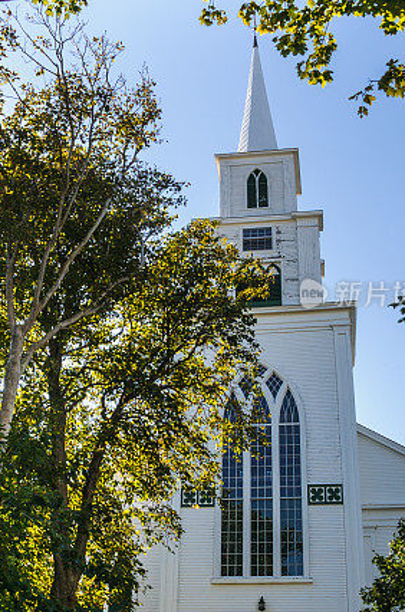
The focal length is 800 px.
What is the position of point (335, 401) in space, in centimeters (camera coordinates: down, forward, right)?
(370, 3134, 511)

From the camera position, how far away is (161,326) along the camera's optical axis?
68.1 feet

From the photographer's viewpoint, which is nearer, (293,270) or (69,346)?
(69,346)

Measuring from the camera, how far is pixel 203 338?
20.7 m

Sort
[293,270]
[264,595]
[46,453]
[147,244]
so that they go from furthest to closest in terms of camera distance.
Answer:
1. [293,270]
2. [264,595]
3. [147,244]
4. [46,453]

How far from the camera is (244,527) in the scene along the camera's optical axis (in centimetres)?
2991

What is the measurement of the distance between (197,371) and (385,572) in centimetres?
725

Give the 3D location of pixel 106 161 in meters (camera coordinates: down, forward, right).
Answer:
(-3.52, 19.20, -2.33)

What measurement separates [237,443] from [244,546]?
923cm

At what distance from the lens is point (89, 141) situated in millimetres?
17385

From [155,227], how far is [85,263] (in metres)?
2.02

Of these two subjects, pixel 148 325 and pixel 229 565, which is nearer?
pixel 148 325

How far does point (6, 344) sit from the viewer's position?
1994 centimetres

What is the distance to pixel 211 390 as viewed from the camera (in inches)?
824

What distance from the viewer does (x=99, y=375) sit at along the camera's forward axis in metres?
20.3

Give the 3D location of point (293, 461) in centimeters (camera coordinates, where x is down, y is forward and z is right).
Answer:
(592, 3067, 343)

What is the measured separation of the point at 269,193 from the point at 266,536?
50.2 ft

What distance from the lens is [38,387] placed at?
67.2ft

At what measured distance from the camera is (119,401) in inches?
789

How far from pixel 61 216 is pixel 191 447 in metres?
8.87

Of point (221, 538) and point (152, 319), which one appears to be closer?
point (152, 319)

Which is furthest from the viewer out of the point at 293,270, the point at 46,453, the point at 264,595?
the point at 293,270

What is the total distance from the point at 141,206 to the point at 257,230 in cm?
1643
